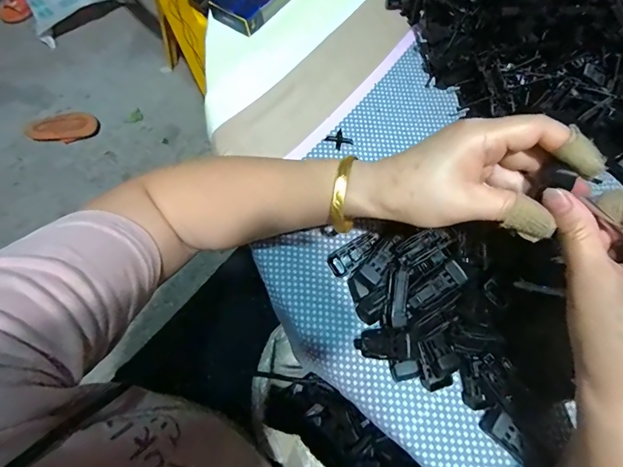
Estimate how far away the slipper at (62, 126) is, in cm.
123.8
